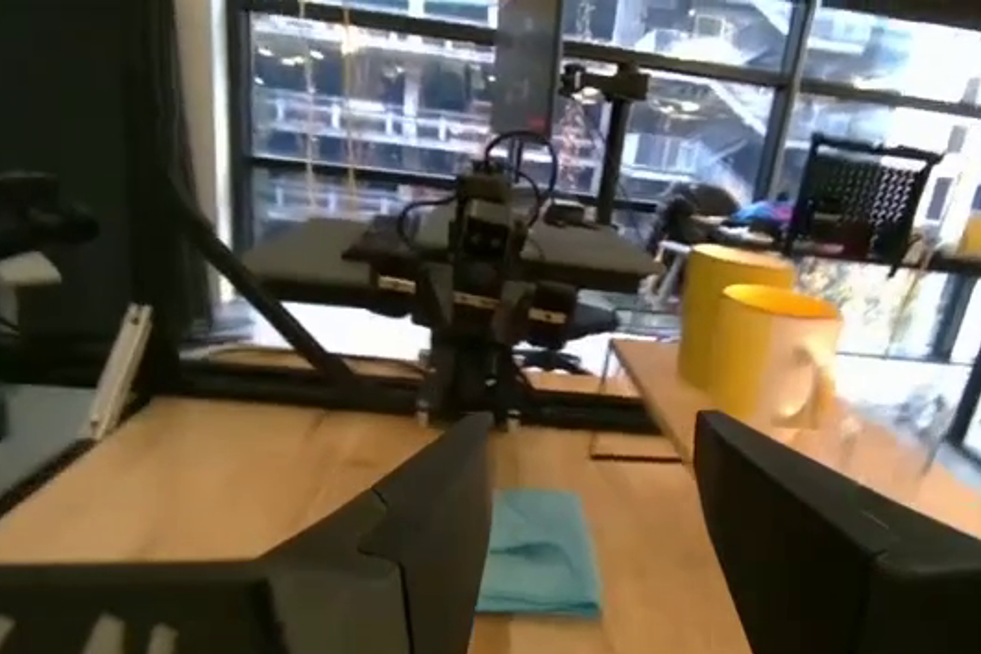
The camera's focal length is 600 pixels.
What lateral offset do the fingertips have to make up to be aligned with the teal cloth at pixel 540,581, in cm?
1.6 centimeters to the left
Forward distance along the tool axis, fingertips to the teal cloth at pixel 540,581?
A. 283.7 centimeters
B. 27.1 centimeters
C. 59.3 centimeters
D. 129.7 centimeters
B. 27.1 centimeters
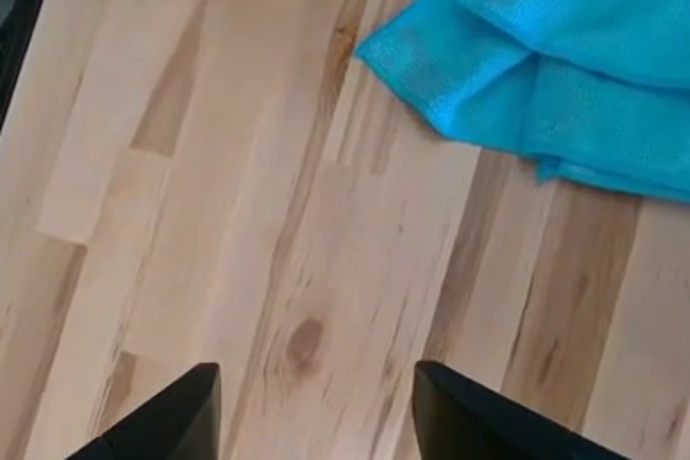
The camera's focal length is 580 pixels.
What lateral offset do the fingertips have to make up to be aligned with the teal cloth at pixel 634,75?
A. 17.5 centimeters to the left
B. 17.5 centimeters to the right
B. 17.5 centimeters to the right
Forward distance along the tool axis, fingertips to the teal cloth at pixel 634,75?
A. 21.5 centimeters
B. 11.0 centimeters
A. 21.5 centimeters
